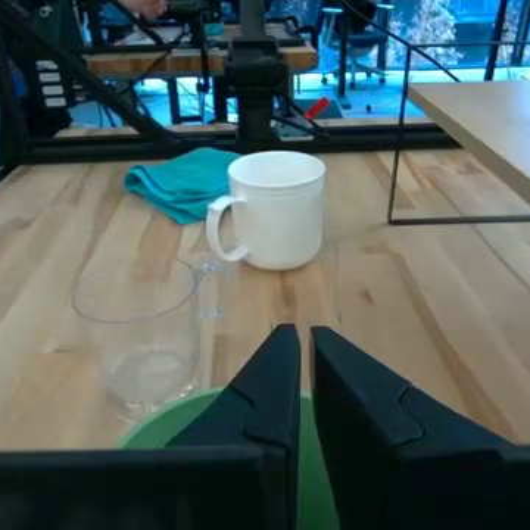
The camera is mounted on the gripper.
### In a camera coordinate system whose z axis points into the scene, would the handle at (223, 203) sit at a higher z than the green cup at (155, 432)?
yes

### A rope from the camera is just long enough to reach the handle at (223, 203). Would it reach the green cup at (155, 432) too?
yes

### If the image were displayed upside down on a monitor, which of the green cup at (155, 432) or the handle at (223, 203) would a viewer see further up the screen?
the green cup

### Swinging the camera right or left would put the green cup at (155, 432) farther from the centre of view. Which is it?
right

